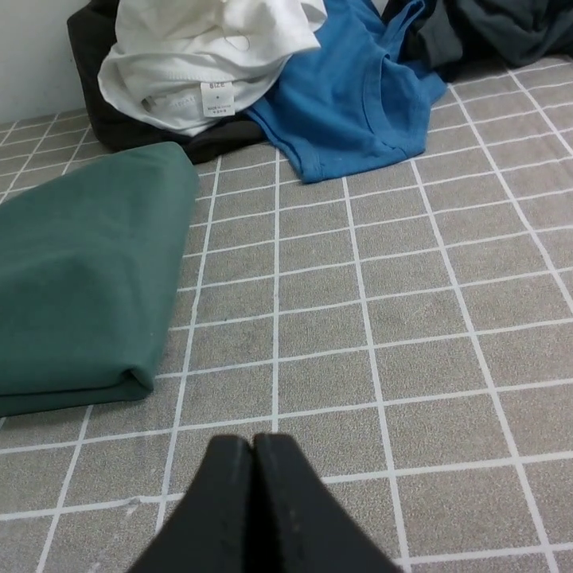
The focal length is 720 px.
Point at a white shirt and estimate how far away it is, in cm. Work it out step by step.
Position in the image: (213, 46)
Opposite edges: (100, 68), (282, 68)
Apparent span = 282 - 100 = 182 px
True span ≈ 15.6 cm
Depth = focal length * true span / apparent span = 720 * 15.6 / 182 = 61.7 cm
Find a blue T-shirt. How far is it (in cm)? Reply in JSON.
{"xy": [348, 104], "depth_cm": 57.0}
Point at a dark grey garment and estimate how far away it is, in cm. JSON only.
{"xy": [547, 27], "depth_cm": 57.1}
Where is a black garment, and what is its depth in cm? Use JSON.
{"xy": [118, 128], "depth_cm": 64.4}
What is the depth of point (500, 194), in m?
0.445
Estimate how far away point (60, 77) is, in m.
0.783
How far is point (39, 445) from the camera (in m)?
0.370
